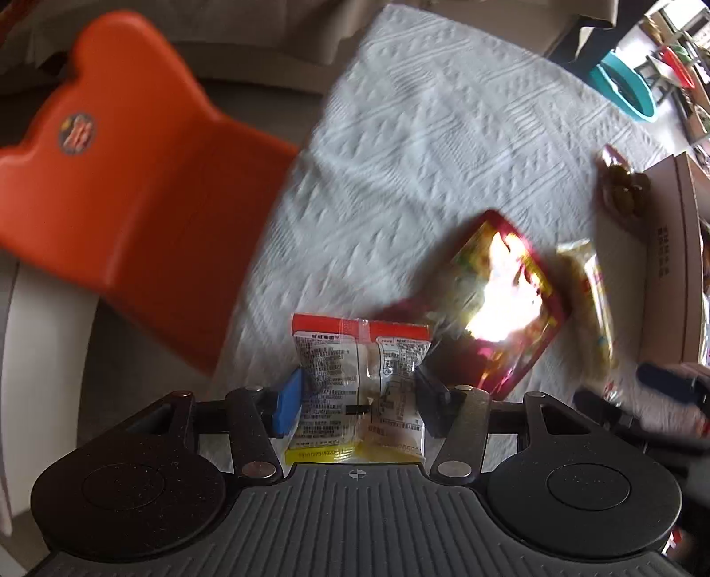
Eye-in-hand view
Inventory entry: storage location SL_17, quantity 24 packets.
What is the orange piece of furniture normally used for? Sitting on
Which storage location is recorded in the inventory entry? The recorded storage location is SL_17.
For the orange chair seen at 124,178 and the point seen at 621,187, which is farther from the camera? orange chair
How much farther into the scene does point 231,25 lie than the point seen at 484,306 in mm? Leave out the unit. 291
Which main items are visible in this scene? Chair, covered table, several packets, box, gripper
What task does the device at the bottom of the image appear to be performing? It appears to be grasping a small printed packet over a table.
